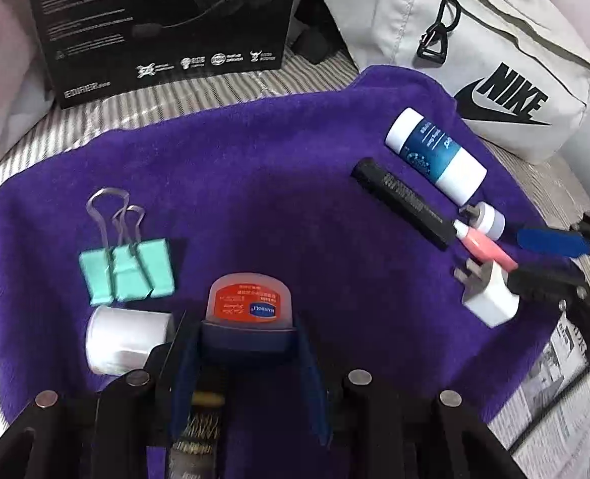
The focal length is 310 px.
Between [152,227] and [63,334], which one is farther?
[152,227]

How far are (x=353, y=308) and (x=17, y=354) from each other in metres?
0.16

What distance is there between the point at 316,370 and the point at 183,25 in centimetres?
24.7

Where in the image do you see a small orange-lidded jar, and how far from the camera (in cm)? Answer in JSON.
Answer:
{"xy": [246, 301], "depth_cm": 11.1}

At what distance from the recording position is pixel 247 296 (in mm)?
113

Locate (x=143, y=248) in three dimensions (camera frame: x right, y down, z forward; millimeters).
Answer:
(-66, 4, 124)

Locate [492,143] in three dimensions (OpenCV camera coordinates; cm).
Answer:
(23.7, -11.0, 29.8)

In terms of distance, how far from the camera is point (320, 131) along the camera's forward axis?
0.659 ft

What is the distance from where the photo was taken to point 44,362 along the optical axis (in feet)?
0.29

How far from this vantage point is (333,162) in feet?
0.67

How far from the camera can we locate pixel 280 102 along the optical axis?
0.18 meters

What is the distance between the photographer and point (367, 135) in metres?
0.22

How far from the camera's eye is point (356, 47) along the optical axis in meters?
0.27

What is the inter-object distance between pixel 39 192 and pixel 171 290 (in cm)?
9.0

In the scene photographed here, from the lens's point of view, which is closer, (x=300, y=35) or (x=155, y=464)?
(x=155, y=464)

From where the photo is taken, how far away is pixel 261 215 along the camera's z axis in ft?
0.56

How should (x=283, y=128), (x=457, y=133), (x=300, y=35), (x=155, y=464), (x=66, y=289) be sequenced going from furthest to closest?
(x=300, y=35) → (x=457, y=133) → (x=283, y=128) → (x=66, y=289) → (x=155, y=464)

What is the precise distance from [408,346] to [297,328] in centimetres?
7.5
